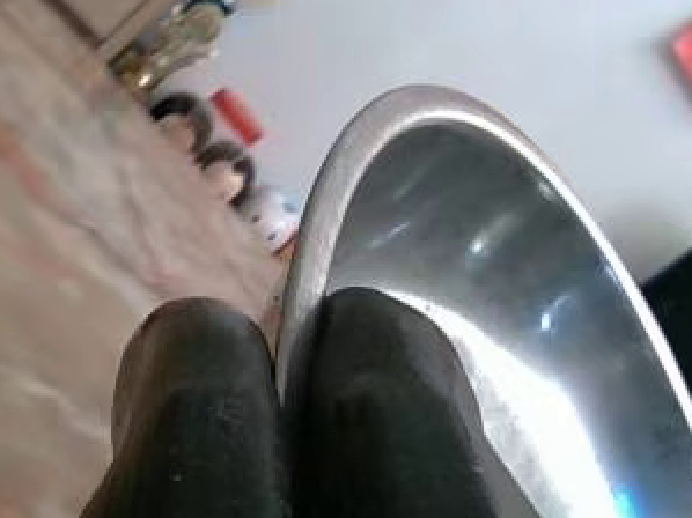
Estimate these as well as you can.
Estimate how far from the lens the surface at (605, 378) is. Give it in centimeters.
About 22.4 centimeters

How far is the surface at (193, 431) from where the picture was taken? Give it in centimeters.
About 6.8 centimeters

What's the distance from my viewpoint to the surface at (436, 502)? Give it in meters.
About 0.066 meters

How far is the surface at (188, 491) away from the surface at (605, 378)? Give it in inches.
About 6.9 inches

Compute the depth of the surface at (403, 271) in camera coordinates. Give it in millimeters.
About 175 millimeters

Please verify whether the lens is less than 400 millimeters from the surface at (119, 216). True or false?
False

